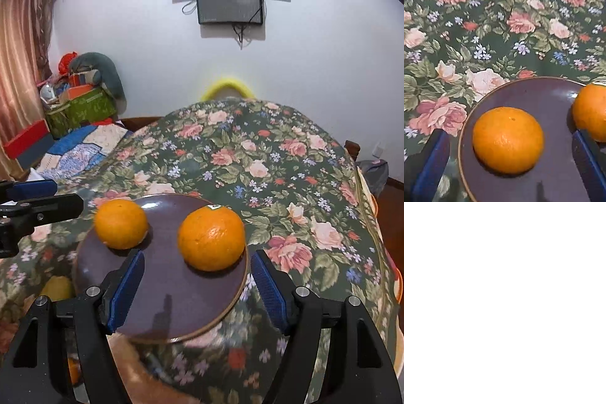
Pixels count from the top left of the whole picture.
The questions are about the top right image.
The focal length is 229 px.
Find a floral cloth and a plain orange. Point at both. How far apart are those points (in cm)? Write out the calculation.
Floral cloth: pixel (519, 28), depth ≈ 36.7 cm
Plain orange: pixel (508, 139), depth ≈ 18.0 cm
Gap in the image plane ≈ 12.9 cm
Depth gap = 36.7 - 18.0 = 18.7 cm
Distance = √(gap in the image plane² + depth gap²) = √(12.9² + 18.7²) = 22.7 cm
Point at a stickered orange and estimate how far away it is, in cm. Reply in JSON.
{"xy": [602, 111], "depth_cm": 20.7}
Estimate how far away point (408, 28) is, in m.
0.359
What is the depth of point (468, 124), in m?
0.221
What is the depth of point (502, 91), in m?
0.256
